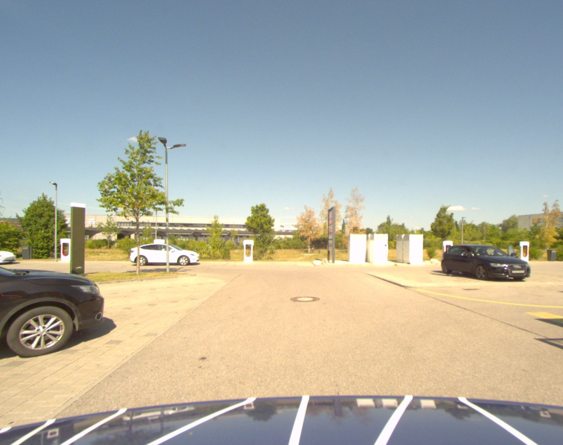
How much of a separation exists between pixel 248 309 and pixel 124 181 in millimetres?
9223

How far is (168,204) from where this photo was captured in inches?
565

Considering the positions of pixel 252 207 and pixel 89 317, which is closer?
pixel 89 317

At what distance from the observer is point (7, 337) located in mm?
4126

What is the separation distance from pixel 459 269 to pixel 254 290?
29.0 ft

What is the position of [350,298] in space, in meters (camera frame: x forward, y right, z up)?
(8.56, 2.02, -2.21)

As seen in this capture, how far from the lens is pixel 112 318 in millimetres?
7031

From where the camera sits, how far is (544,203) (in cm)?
4808

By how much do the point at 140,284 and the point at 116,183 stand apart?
4192mm

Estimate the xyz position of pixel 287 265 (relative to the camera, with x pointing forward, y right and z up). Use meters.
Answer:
(23.33, 0.55, -3.35)

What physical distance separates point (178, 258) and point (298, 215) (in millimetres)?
22049

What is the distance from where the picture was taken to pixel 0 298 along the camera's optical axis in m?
4.10

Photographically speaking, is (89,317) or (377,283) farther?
(377,283)

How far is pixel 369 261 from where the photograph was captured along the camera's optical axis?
23676mm

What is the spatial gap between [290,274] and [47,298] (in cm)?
1136

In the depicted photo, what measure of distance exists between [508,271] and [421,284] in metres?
3.28

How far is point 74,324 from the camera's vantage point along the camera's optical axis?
4.59 m

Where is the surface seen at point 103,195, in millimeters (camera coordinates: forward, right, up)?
(13076, -7101, 1052)

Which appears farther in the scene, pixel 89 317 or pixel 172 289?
pixel 172 289

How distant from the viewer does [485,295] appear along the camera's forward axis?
27.9 feet

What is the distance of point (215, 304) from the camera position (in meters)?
8.27

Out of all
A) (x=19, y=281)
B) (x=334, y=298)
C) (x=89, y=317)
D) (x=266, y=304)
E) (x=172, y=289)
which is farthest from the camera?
(x=172, y=289)

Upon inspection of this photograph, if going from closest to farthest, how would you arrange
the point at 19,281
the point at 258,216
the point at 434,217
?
the point at 19,281 → the point at 258,216 → the point at 434,217
